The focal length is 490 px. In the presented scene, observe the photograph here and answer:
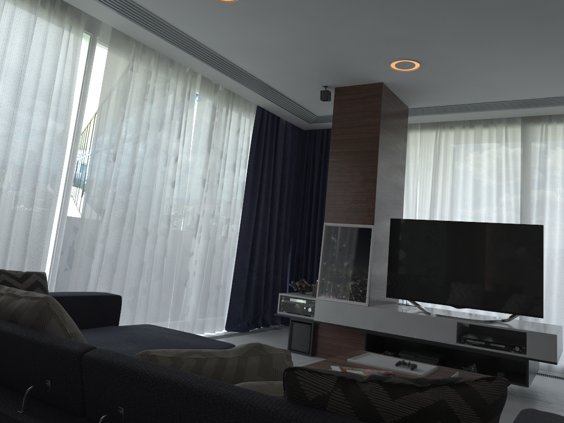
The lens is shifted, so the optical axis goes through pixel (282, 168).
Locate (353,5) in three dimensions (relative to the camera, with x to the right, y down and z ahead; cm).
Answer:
(48, -109, 325)

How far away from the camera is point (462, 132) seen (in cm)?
561

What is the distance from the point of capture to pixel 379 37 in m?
3.67

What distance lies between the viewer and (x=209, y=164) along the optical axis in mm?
5011

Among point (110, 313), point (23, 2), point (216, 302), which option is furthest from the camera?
point (216, 302)

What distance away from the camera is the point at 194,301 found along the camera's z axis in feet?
15.8

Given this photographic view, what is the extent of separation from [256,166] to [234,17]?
238cm

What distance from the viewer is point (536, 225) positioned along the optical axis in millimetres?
3799

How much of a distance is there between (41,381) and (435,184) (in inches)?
195

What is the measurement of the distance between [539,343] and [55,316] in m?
3.33

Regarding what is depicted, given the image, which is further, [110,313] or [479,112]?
[479,112]

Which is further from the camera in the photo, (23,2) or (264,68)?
(264,68)

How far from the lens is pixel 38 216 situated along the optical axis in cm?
352

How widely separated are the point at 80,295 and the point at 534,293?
3265 millimetres

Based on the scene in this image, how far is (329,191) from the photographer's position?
4.64 m

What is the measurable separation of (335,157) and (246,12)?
5.70 ft

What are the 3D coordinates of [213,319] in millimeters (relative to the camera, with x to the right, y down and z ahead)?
(-703, 1562, 5028)

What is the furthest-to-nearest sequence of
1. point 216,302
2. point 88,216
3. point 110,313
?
point 216,302 > point 88,216 > point 110,313

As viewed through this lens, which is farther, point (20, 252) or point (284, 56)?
point (284, 56)

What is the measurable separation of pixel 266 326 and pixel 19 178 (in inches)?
136

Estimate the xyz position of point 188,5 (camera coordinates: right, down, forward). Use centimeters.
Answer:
(-67, -116, 347)

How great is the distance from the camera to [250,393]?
94 cm

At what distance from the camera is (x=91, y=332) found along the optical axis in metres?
2.83
